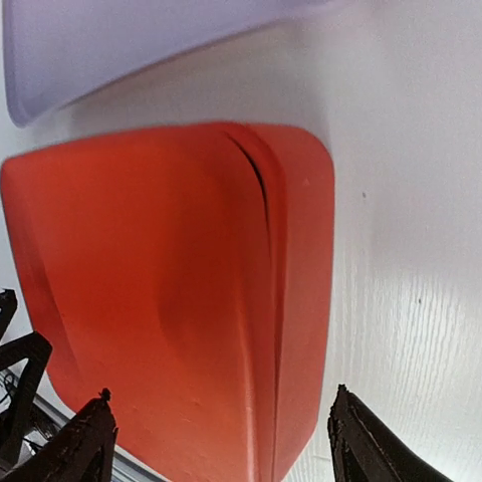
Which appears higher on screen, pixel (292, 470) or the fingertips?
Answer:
the fingertips
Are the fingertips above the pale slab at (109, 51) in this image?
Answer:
no
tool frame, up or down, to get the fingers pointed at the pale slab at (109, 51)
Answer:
up
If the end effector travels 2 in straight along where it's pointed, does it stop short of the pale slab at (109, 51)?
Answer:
yes
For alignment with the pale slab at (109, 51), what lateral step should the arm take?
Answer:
66 mm to the left
